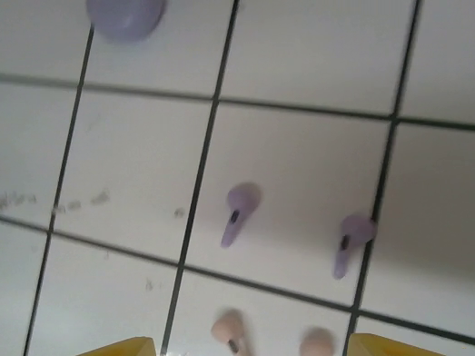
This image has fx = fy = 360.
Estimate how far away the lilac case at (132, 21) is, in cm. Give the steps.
True size: about 4.2 cm
Edges: (91, 21), (160, 21)
Apparent size = 160 - 91 = 69 px
Depth = focal length * true size / apparent size = 360 * 4.2 / 69 = 21.9 cm
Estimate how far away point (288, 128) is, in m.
0.197
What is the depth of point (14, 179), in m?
0.251
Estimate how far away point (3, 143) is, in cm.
25.7
